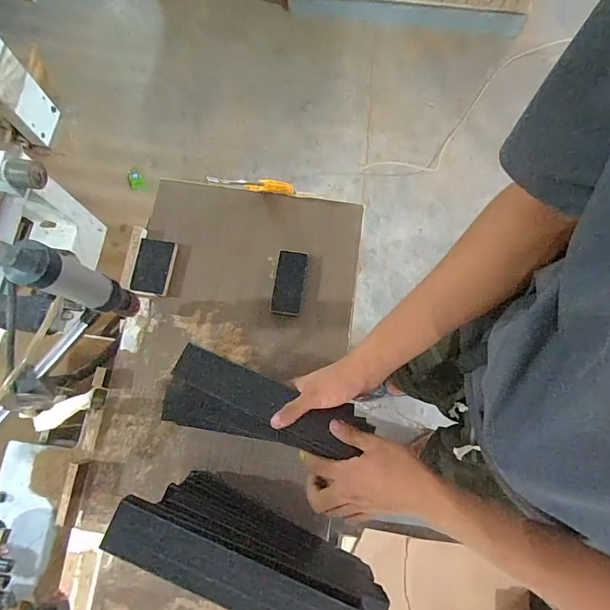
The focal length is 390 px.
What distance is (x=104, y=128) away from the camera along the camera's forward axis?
1630 millimetres

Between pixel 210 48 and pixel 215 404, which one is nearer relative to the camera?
pixel 215 404

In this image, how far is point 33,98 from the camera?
145.4 cm

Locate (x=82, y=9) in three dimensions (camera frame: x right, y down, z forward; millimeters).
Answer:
(-906, -1205, 1604)

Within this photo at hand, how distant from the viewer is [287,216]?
70.8 centimetres

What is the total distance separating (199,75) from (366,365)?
5.435 feet

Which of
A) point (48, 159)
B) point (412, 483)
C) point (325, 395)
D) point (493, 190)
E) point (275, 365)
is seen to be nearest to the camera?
point (412, 483)

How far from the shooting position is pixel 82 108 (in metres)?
1.67

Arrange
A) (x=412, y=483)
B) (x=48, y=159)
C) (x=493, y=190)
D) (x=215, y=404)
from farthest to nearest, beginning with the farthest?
(x=493, y=190) > (x=48, y=159) > (x=215, y=404) > (x=412, y=483)

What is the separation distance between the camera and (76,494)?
1.959 feet

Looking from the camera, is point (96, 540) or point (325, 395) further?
point (96, 540)

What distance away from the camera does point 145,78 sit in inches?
65.70

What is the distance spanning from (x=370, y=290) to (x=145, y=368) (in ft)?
3.38

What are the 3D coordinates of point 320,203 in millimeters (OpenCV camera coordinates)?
(28, -186, 723)

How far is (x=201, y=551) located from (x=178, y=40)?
1.89 m

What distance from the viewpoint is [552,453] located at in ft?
1.02

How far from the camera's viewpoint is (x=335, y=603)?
1.351ft

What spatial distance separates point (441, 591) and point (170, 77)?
2.14 meters

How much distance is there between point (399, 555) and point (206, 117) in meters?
1.79

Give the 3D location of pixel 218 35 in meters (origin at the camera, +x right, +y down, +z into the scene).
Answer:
(-0.356, -1.113, 1.621)

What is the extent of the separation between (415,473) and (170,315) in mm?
449

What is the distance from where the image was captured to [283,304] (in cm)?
66.7

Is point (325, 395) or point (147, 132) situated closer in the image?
point (325, 395)
